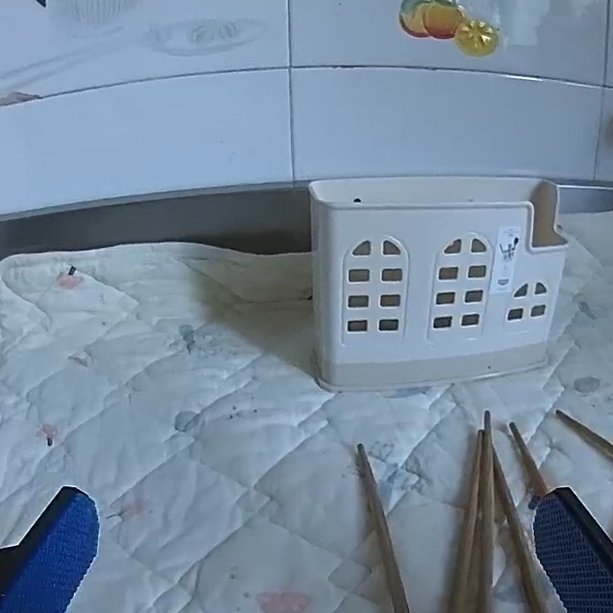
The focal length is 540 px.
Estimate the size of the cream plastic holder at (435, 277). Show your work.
Physical size ≈ 15.5 cm
Edge pixels: (437, 177), (442, 381)
Size in pixels = √((442 - 437)² + (381 - 177)²) = 204 px
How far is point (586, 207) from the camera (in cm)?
51.5
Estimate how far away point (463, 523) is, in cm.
28.9
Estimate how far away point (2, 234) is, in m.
0.454
